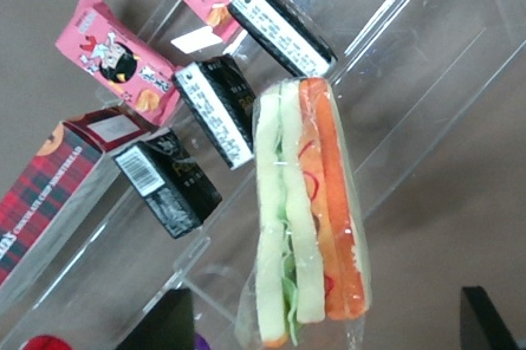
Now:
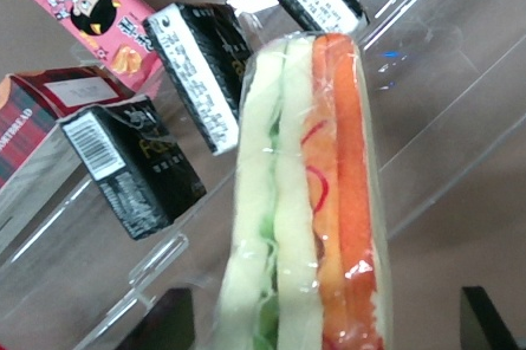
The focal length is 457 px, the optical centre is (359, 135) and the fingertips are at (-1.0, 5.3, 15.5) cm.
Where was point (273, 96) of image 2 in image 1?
[275, 126]
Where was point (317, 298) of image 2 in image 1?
[318, 252]
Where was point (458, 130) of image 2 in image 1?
[414, 132]
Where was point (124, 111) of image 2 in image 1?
[158, 142]
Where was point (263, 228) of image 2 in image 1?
[279, 214]
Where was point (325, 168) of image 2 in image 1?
[315, 171]
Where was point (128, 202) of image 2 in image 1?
[168, 211]
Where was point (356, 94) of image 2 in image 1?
[331, 120]
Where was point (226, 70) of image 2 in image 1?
[235, 106]
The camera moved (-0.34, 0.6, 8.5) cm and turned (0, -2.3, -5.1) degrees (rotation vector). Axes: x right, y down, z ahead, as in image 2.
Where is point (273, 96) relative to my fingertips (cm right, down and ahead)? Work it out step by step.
Match in image 1: (275, 126)
Lens distortion: small
Corrected for the turn = (275, 126) rotated by (0, 2.3, 5.1) degrees = (295, 119)
Disparity in y = 119 − 96 = 23 px
Pixels from centre = 119 − 135 = -16 px
Depth = (focal length × move down − pixels from centre × move ahead) ÷ disparity = (457 × 0.6 − (-16) × 8.5) ÷ 23 = (274.2 − (-136)) ÷ 23 = 410.2 ÷ 23 = 17.8 cm
Right of the camera = (x − centre x) × depth ÷ focal length = (273 − 359) × 17.8 ÷ 457 = -3.3 cm
Down from the camera = (y − centre y) × depth ÷ focal length = (96 − 135) × 17.8 ÷ 457 = -1.5 cm
From the fingertips = (right, down, depth) − fingertips = (-3.3, -1.5, 17.8) − (-1.0, 5.3, 15.5) = (-2.3, -6.8, 2.3) cm
Between the fingers? no
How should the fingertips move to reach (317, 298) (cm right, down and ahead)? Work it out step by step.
Match in image 1: (318, 252)
Lens distortion: small
Corrected for the turn = (318, 252) rotated by (0, 2.3, 5.1) degrees = (326, 248)
Disparity in y = 248 − 298 = -50 px
Pixels from centre = 248 − 135 = 113 px
Depth = (focal length × move down − pixels from centre × move ahead) ÷ disparity = (457 × 0.6 − 113 × 8.5) ÷ (-50) = (274.2 − 960.5) ÷ (-50) = -686.3 ÷ (-50) = 13.7 cm
Right of the camera = (x − centre x) × depth ÷ focal length = (317 − 359) × 13.7 ÷ 457 = -1.3 cm
Down from the camera = (y − centre y) × depth ÷ focal length = (298 − 135) × 13.7 ÷ 457 = 4.9 cm
From the fingertips = (right, down, depth) − fingertips = (-1.3, 4.9, 13.7) − (-1.0, 5.3, 15.5) = (-0.3, -0.4, -1.8) cm
Between the fingers? yes
